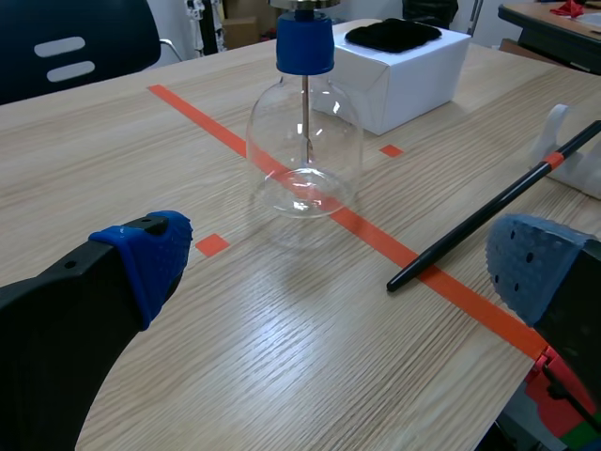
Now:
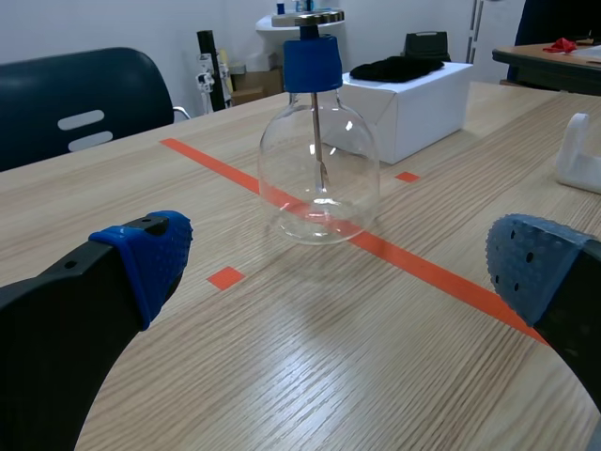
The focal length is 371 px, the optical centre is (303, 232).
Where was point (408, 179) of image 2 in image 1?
[392, 154]
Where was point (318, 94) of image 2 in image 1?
[309, 77]
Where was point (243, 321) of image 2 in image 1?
[226, 289]
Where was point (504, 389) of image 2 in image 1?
[444, 364]
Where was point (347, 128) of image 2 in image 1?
[335, 109]
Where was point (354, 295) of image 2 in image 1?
[328, 270]
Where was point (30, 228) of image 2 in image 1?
[18, 179]
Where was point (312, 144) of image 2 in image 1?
[300, 123]
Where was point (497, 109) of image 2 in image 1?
[490, 80]
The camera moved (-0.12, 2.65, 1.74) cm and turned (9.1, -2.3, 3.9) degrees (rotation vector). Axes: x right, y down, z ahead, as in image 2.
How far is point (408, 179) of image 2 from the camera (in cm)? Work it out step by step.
Match in image 1: (392, 154)
Lens distortion: small
Without the rotation = (392, 154) rotated by (-9.1, 2.3, -3.9) degrees = (402, 207)
Shift in y = 207 - 179 = 28 px
Pixels from centre = 207 - 232 = -25 px
Depth = (focal length * move down - pixels from centre * move ahead) / shift = (371 * 2.65 - (-25) * 1.74) / 28 = (983.15 - (-43.5)) / 28 = 1026.65 / 28 = 36.7 cm
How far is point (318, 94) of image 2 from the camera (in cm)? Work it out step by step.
Match in image 1: (309, 77)
Lens distortion: small
Without the rotation = (309, 77) rotated by (-9.1, 2.3, -3.9) degrees = (315, 142)
Shift in y = 142 - 94 = 48 px
Pixels from centre = 142 - 232 = -90 px
Depth = (focal length * move down - pixels from centre * move ahead) / shift = (371 * 2.65 - (-90) * 1.74) / 48 = (983.15 - (-156.6)) / 48 = 1139.75 / 48 = 23.7 cm
